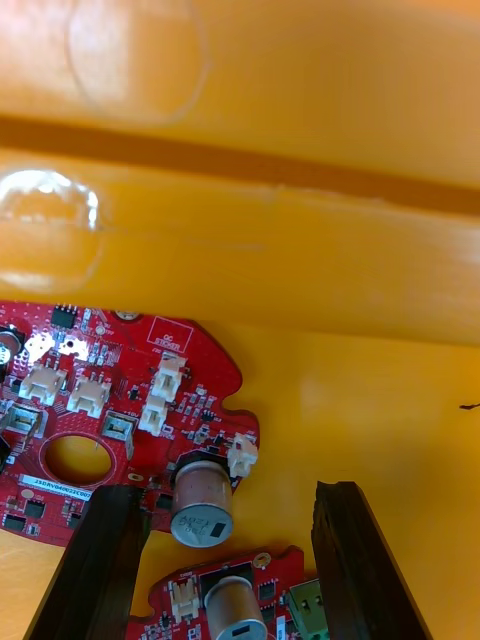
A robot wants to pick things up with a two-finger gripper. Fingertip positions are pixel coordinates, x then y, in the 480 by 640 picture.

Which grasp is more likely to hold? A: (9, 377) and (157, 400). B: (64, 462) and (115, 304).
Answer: B

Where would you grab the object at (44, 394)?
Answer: [[46, 458], [79, 294]]

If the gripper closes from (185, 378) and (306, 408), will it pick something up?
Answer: No

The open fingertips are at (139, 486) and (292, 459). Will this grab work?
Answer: Yes

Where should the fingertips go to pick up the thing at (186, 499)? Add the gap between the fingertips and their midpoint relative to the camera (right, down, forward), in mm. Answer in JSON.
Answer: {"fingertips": [[145, 452], [270, 494]], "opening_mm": 39, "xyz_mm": [-6, 46, 109]}

